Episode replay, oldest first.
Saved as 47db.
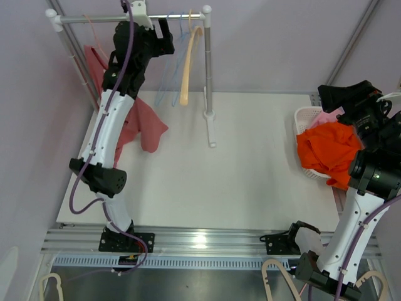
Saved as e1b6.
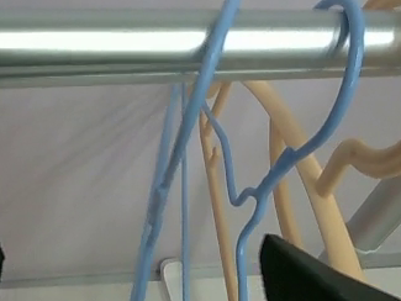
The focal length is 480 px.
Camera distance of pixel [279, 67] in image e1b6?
~14.5 cm
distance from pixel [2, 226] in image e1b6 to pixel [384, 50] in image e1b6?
~46.5 cm
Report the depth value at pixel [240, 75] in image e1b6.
~14.3 cm
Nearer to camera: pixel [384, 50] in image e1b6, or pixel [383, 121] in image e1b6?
pixel [384, 50] in image e1b6
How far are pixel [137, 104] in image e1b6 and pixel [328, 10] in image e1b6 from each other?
~29.1 cm
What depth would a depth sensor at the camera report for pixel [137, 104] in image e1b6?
~42.6 cm
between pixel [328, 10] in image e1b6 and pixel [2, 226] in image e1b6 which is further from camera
pixel [2, 226] in image e1b6
